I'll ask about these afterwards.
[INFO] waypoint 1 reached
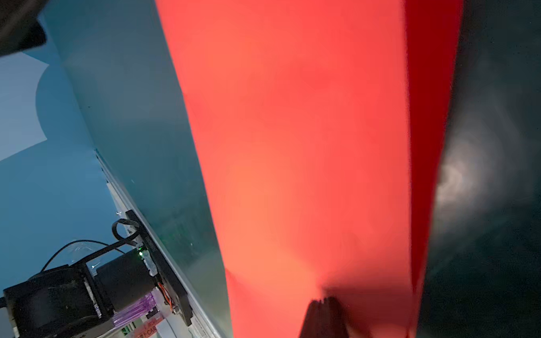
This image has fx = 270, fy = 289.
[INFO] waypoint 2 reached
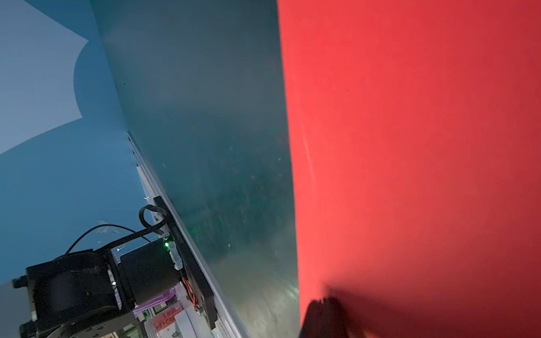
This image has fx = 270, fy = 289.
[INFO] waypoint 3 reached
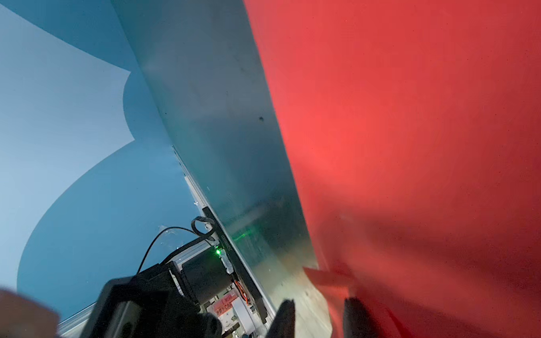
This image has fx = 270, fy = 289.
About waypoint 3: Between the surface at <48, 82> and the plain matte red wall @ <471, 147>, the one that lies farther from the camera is the surface at <48, 82>.
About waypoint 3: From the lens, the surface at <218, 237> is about 17.1 inches away.
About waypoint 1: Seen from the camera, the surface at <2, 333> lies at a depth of 12.5 inches.
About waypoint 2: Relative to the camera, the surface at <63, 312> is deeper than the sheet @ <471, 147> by 10.5 inches.
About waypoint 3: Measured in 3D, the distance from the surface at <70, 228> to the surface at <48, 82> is 11.0 inches.
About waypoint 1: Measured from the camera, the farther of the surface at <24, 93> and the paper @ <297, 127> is the surface at <24, 93>.
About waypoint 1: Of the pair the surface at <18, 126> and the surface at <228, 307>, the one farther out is the surface at <18, 126>.
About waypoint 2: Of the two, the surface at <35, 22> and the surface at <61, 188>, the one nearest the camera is the surface at <35, 22>.
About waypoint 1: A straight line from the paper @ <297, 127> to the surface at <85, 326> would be 15.6 inches long.
